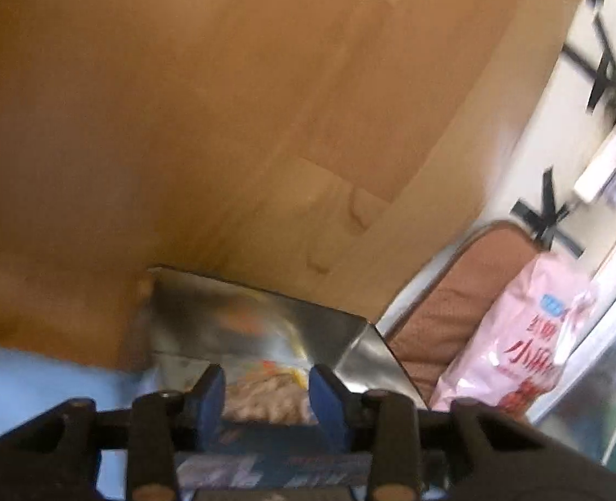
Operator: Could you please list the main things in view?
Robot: Wooden surface, metallic container, pink packet, brown padded item, black gripper
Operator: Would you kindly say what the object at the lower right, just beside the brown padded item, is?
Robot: It is a pink packet with red Chinese characters printed on it.
Operator: I want to know how far pixel (x=232, y=236) is from the camera. Roughly is fine.
Robot: Approx. 28 centimetres
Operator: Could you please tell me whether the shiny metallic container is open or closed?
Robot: The metallic container is open, with something visible inside it.
